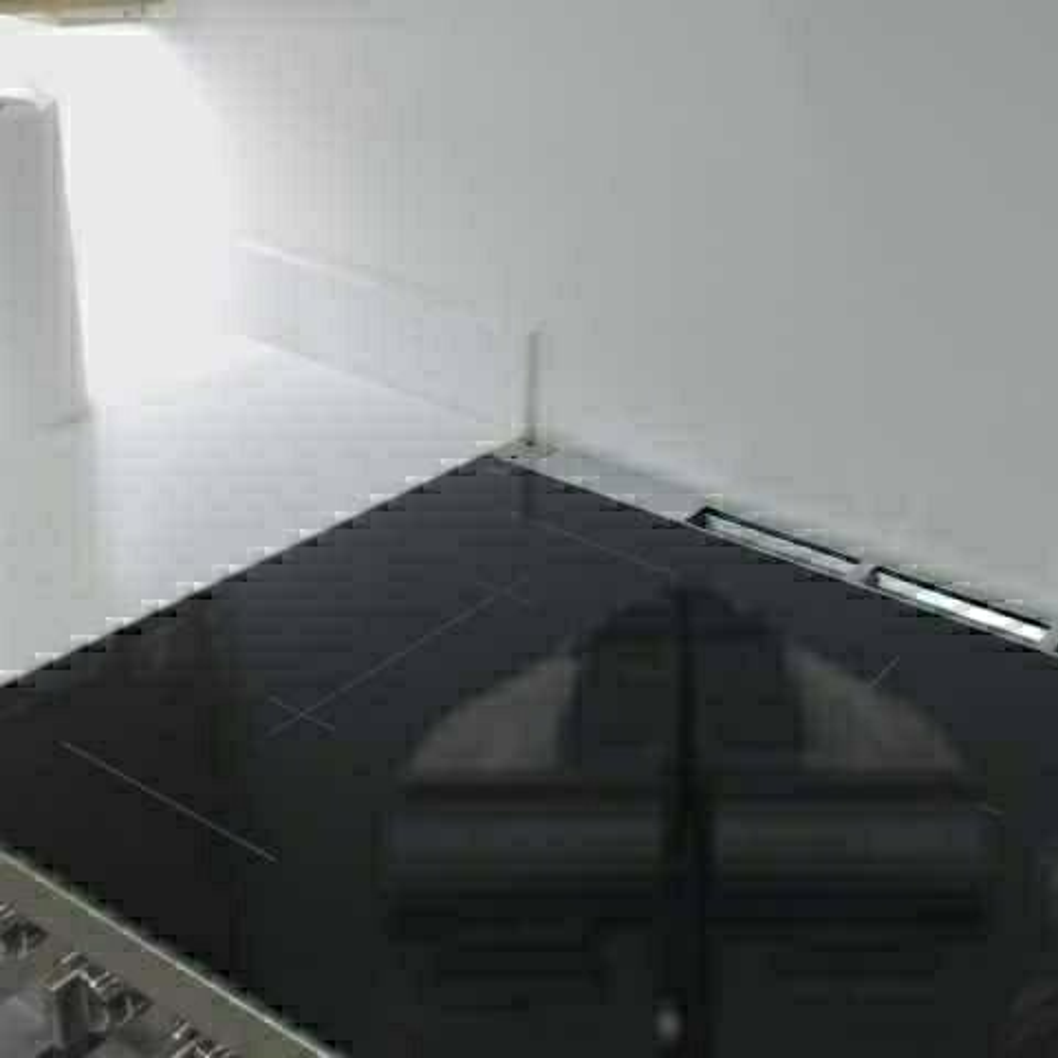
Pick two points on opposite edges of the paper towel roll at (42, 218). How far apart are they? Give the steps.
Physical size: about 24.4 cm
Opposite edges: (42, 95), (42, 424)
Apparent size = 424 - 95 = 329 px
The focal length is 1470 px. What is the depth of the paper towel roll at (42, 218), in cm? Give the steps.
Depth = focal length * physical size / apparent size = 1470 * 24.4 / 329 = 109.0 cm
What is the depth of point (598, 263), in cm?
110.4
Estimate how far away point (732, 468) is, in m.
1.112
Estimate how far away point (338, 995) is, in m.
0.651
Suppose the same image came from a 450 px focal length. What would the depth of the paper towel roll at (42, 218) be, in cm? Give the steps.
Depth = focal length * physical size / apparent size = 450 * 24.4 / 329 = 33.4 cm
